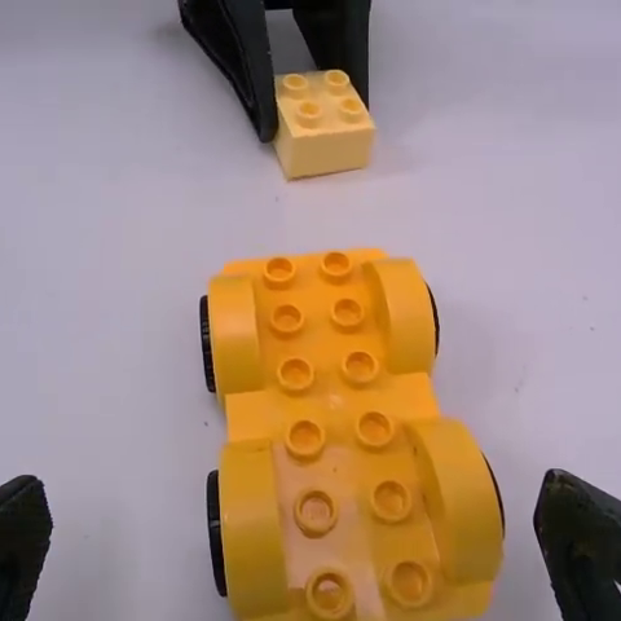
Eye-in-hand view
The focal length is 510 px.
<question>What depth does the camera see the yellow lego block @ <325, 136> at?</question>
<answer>Close to 18.0 centimeters.</answer>
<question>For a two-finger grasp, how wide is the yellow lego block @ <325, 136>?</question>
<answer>Just about 3.4 centimeters.</answer>
